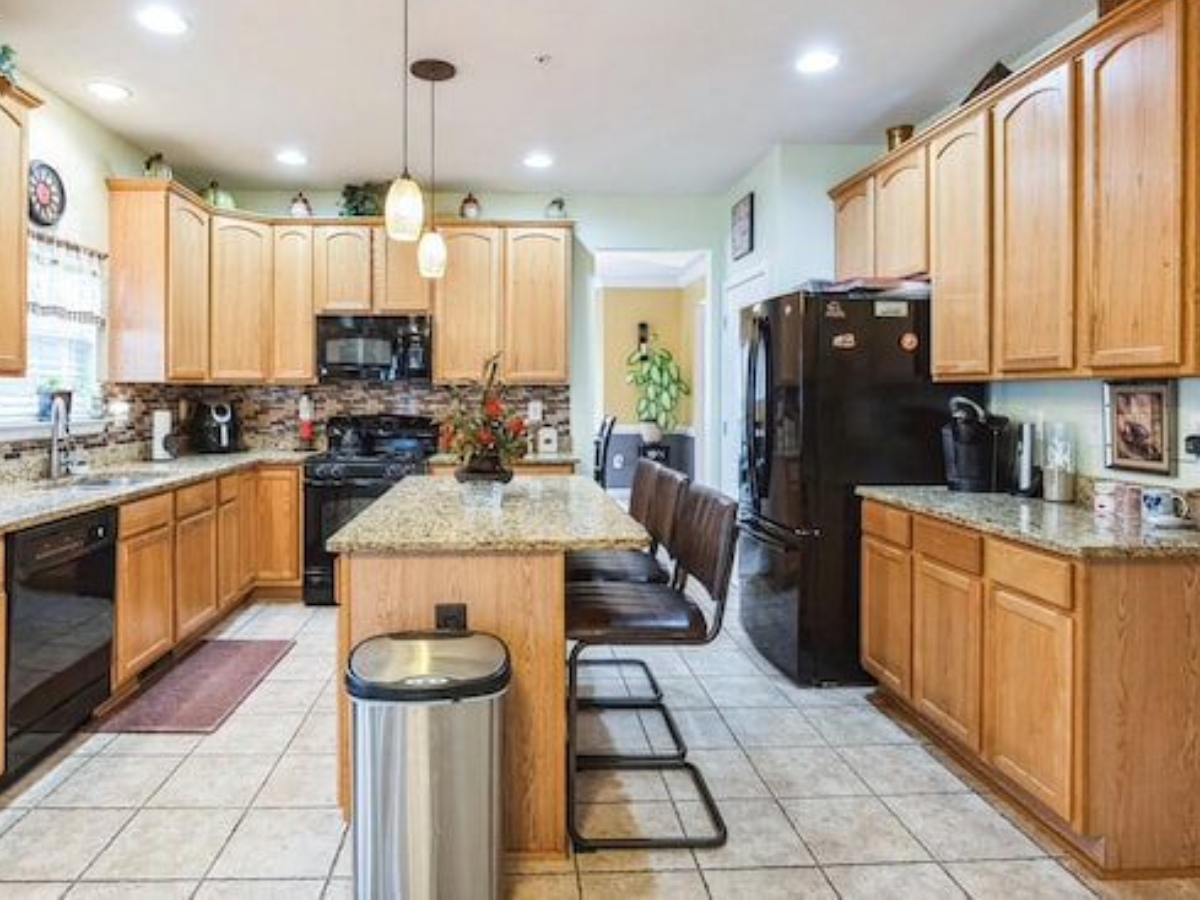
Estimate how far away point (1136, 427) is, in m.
2.318
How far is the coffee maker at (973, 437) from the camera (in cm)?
278.7
